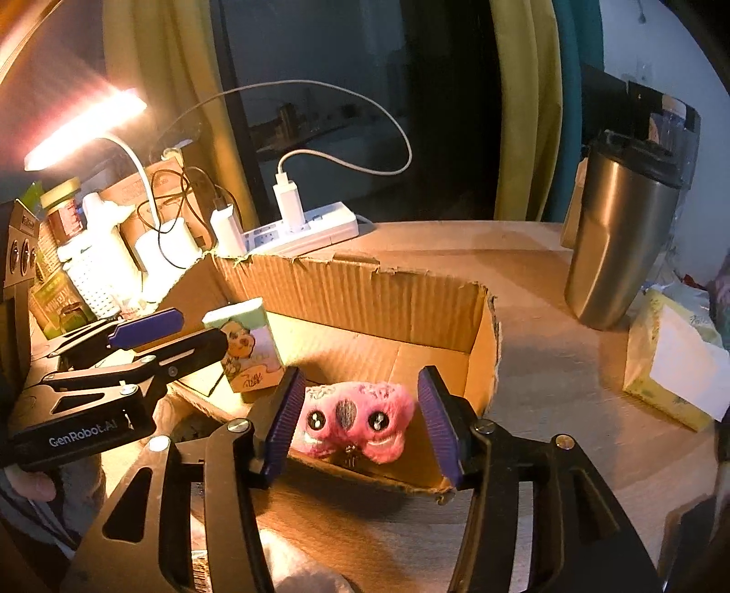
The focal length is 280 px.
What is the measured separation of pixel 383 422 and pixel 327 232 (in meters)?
0.26

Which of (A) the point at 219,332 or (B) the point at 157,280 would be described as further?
(B) the point at 157,280

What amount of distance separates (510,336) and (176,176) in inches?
17.89

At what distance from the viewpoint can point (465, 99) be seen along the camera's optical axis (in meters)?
0.60

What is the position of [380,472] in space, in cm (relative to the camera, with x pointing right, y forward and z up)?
(1.3, 15.1, -10.8)

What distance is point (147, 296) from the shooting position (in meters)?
0.32

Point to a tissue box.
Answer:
(675, 361)

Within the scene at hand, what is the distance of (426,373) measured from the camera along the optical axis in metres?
0.11

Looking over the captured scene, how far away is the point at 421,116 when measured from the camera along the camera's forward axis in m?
0.63

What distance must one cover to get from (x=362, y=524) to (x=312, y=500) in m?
0.04

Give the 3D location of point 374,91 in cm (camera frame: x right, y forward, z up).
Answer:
(3.8, 58.4, 53.7)

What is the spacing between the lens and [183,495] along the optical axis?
0.05 m

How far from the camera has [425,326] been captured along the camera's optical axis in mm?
204

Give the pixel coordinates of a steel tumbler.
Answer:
(621, 247)

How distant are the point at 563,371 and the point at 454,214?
0.74 meters

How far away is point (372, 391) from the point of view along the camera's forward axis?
16.3cm

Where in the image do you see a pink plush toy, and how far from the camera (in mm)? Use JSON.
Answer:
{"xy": [354, 422], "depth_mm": 151}

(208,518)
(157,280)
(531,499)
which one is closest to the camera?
(208,518)

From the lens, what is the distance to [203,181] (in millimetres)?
379

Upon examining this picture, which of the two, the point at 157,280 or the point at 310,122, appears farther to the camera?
the point at 310,122
